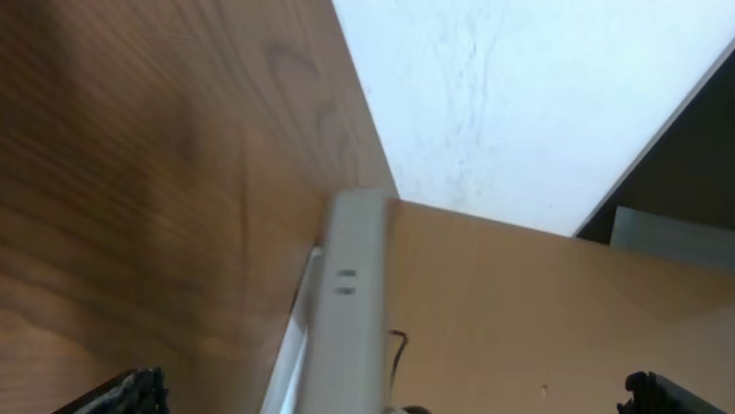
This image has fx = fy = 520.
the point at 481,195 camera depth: 0.941 m.
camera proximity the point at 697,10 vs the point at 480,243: The point at 697,10.
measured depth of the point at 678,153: 0.696 m.
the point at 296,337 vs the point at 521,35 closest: The point at 521,35.
